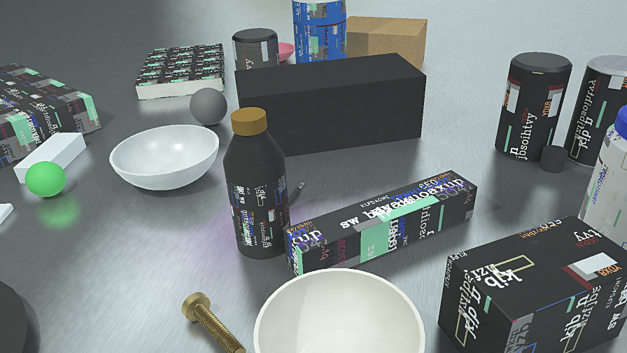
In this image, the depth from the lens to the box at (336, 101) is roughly 57.8cm.
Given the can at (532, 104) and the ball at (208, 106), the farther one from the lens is the ball.
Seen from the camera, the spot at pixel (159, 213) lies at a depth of 50.7cm.
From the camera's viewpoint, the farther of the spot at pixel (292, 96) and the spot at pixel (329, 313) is the spot at pixel (292, 96).
